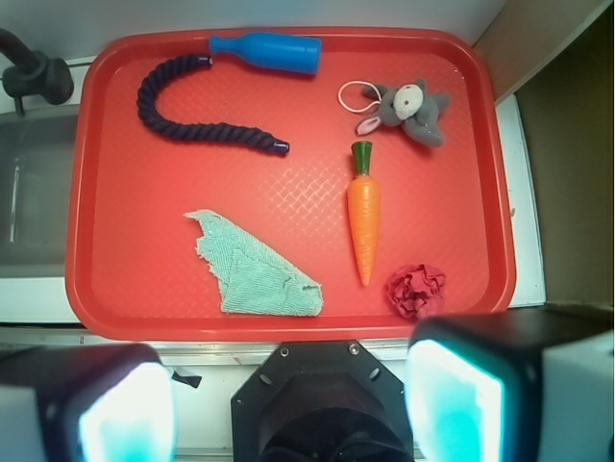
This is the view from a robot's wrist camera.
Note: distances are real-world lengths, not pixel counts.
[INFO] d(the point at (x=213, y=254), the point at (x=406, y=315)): 0.181 m
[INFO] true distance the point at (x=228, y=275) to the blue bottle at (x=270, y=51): 0.213 m
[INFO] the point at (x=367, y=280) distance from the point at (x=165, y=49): 0.303 m
